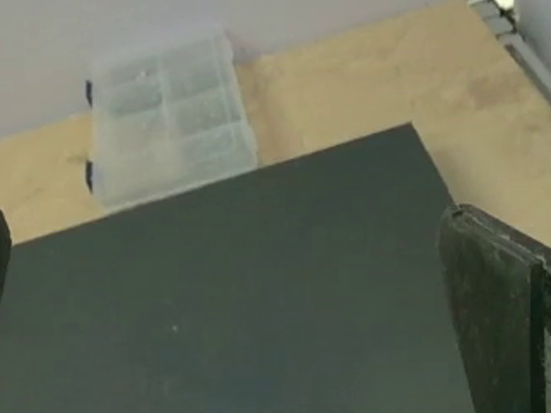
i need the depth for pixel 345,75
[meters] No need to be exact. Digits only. 0.68
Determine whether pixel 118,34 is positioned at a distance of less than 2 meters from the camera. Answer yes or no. Yes
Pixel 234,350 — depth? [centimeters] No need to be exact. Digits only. 46
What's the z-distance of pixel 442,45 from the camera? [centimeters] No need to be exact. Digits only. 68
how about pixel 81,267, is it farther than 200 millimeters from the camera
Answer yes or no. Yes
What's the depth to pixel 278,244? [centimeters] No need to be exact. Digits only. 51
